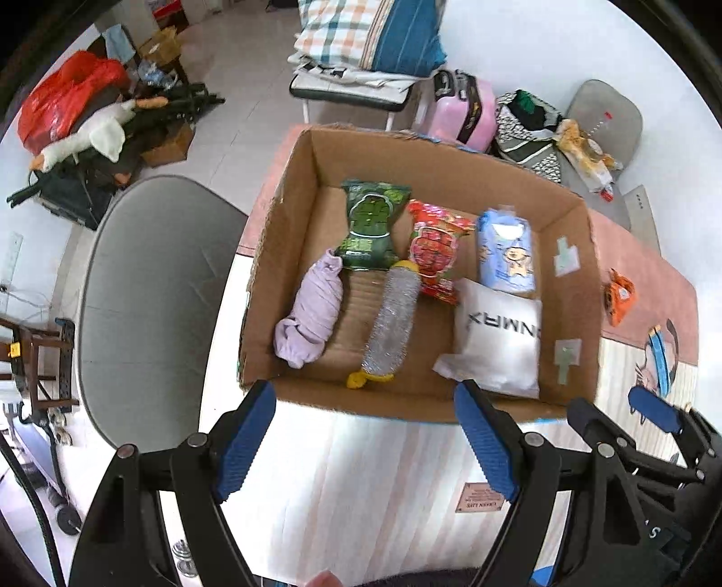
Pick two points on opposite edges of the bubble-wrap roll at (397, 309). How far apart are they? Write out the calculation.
Physical size ≈ 12.2 cm
Opposite edges: (371, 380), (415, 263)
Apparent size = √((415 - 371)² + (380 - 263)²) = 125 px
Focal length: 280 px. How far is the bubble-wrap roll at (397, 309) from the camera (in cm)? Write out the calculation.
Distance from the camera = focal length · physical size / apparent size = 280 · 12.2 / 125 = 27.3 cm
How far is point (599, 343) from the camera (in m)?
0.210
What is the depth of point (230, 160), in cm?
117.1
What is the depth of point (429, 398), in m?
0.283
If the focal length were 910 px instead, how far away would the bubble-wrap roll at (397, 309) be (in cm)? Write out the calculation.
Distance from the camera = focal length · physical size / apparent size = 910 · 12.2 / 125 = 88.8 cm
